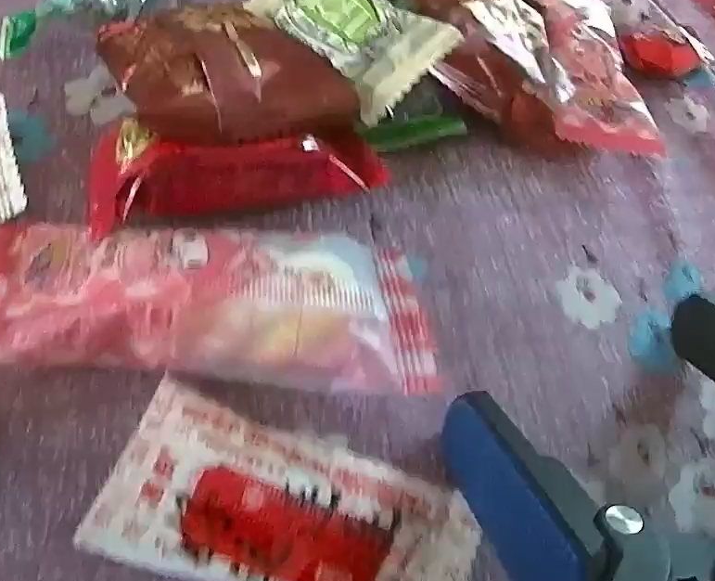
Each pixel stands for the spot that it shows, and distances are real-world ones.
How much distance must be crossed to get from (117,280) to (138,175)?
0.023 m

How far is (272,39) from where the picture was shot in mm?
126

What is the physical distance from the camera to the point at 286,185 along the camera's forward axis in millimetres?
129

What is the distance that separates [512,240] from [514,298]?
0.017 metres

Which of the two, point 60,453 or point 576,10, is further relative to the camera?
point 576,10

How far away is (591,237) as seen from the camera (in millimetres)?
159

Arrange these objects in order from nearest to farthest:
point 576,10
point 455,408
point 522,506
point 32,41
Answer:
point 522,506, point 455,408, point 32,41, point 576,10

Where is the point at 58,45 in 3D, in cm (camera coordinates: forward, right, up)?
(14.4, -8.8, 7.5)

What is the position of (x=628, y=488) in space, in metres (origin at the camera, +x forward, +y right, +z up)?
(0.128, 0.072, -0.050)

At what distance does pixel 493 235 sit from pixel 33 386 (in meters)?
0.118

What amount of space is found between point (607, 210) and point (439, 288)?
0.224ft

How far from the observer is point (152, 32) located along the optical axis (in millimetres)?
118

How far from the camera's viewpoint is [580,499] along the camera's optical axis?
0.084m

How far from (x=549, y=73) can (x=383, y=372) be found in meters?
0.109

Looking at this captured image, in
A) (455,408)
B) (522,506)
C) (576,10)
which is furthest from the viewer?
(576,10)

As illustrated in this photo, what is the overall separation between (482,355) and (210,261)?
0.067 metres

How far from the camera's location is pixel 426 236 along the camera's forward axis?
0.474 feet

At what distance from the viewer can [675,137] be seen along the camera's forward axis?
0.192 m

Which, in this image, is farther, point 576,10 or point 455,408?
point 576,10

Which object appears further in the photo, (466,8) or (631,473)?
(466,8)

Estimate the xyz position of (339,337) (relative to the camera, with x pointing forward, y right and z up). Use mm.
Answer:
(127, -4, -10)

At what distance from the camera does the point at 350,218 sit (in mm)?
142

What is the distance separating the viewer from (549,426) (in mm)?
130
